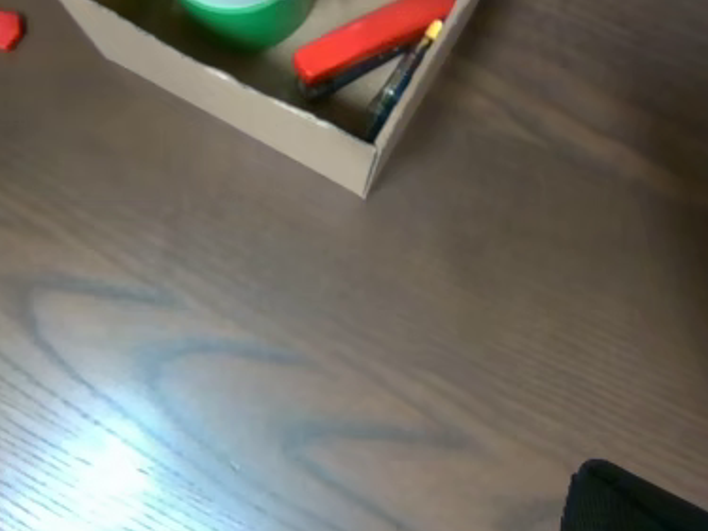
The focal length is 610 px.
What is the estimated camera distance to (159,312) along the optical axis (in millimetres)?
364

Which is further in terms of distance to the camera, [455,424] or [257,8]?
[455,424]

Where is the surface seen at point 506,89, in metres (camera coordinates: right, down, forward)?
(0.091, -0.107, 0.392)

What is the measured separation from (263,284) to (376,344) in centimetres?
7.7

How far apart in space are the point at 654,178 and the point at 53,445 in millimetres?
396

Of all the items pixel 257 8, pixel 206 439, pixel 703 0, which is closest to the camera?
pixel 257 8

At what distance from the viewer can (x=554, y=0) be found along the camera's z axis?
15.76 inches

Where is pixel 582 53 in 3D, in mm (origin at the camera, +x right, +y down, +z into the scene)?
(137, -128, 397)

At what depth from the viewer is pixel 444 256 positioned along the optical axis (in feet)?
1.241

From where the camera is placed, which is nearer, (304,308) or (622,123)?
(304,308)

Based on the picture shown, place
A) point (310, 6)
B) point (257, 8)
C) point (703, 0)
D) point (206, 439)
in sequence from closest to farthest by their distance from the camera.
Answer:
point (257, 8) → point (206, 439) → point (310, 6) → point (703, 0)

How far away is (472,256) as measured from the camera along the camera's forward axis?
379mm

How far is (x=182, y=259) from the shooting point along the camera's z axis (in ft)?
1.210

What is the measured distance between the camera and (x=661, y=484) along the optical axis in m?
0.370

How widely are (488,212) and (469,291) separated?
4.9cm

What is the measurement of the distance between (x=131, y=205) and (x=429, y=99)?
19.6 centimetres

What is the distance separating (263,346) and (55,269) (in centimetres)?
14.0

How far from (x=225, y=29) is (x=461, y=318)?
0.718 feet

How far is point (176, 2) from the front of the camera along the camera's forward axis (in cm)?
38.7

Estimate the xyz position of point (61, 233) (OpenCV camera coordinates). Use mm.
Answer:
(-184, -21, 366)

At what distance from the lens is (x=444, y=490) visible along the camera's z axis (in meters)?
0.363

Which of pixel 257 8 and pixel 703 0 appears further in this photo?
pixel 703 0

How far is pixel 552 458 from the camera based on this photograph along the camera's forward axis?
36.8cm
